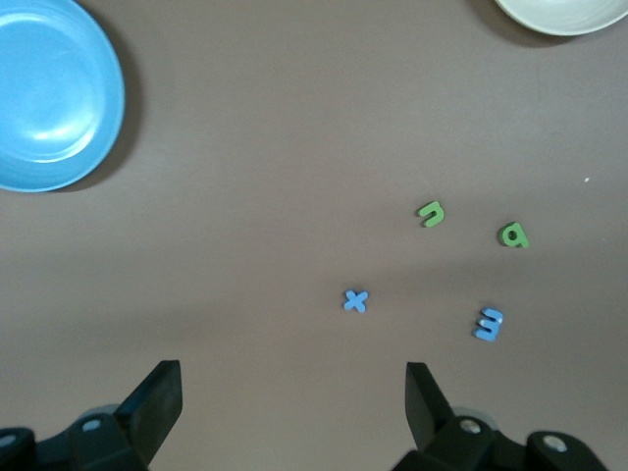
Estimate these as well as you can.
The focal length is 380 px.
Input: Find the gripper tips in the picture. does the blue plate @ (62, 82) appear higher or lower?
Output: Higher
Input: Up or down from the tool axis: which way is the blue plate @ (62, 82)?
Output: Up
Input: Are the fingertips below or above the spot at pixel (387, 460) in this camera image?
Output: Above
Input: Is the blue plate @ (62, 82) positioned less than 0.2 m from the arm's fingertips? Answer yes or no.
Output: No
